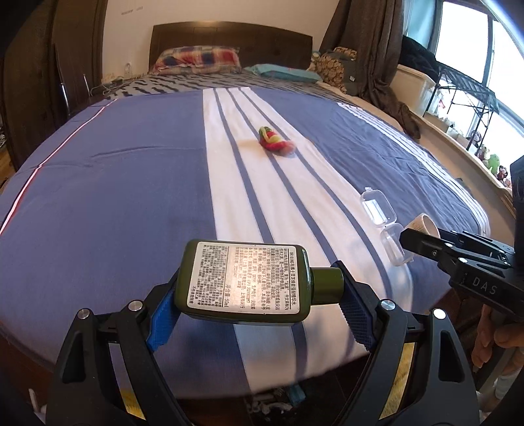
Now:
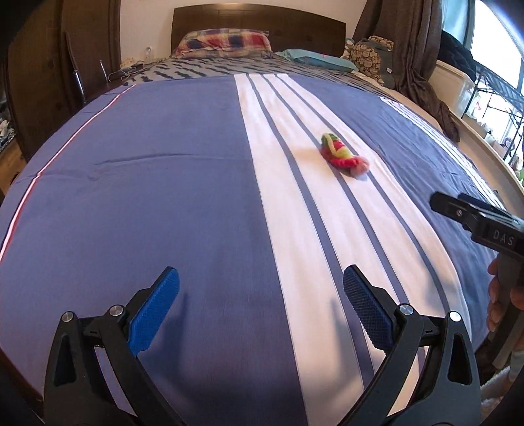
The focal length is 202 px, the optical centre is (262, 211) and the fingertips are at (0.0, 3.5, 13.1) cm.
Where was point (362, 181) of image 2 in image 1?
[289, 158]
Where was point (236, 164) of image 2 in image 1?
[194, 152]
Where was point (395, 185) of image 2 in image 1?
[322, 161]
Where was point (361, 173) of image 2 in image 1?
[289, 152]
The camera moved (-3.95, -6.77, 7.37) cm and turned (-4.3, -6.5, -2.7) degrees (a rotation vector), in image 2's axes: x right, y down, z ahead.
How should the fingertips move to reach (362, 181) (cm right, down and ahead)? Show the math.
Same point in image 1: (289, 158)
Lens distortion: too large to triangulate
Estimated depth ≈ 23.0 cm
Right of the camera ≈ 12.4 cm
Down from the camera ≈ -3.8 cm
From the fingertips = (right, down, depth) − fingertips = (12.4, -3.8, 23.0) − (0.0, 3.5, 13.1) = (12.4, -7.3, 9.9) cm
Is that point where the fingertips would close? no
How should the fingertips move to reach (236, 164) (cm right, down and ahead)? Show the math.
Same point in image 1: (194, 152)
Lens distortion: too large to triangulate
Estimated depth ≈ 22.8 cm
Right of the camera ≈ -3.0 cm
Down from the camera ≈ -5.5 cm
From the fingertips = (right, down, depth) − fingertips = (-3.0, -5.5, 22.8) − (0.0, 3.5, 13.1) = (-3.0, -9.0, 9.7) cm
Is that point where the fingertips would close? no
